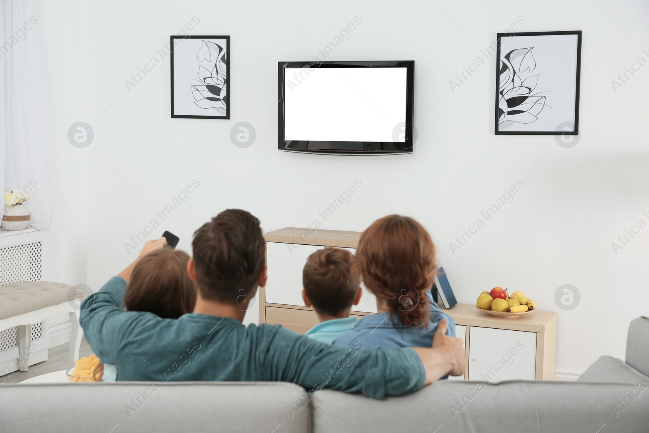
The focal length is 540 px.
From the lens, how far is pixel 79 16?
394 centimetres

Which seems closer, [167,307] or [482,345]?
[167,307]

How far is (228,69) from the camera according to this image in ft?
12.2

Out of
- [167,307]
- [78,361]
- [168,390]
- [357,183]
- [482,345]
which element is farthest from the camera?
[357,183]

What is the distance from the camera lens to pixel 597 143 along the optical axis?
3.11 m

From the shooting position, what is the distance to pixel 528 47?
317cm

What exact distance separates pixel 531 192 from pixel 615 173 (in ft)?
1.51

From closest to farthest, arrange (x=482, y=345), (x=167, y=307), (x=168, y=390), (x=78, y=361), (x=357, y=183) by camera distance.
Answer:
(x=168, y=390)
(x=167, y=307)
(x=78, y=361)
(x=482, y=345)
(x=357, y=183)

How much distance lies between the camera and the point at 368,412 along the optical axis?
1.10 meters

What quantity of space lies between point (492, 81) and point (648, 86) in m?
0.84

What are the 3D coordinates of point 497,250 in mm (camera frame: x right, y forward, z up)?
(1064, 3318, -208)

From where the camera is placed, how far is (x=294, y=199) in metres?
3.68

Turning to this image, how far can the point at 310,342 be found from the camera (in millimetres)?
1143

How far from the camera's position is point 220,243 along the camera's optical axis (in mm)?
1239

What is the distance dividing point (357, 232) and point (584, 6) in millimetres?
1887

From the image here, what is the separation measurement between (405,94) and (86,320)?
99.3 inches

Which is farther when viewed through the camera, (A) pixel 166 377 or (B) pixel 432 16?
(B) pixel 432 16

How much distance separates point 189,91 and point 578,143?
8.40 feet

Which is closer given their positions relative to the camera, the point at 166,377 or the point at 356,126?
the point at 166,377

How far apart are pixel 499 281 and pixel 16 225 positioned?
10.1ft

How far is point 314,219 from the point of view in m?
3.64

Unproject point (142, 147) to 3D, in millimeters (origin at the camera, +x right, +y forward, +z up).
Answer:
(-1333, 3943, 508)

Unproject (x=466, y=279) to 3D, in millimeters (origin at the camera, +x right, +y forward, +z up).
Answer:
(893, 3379, -395)
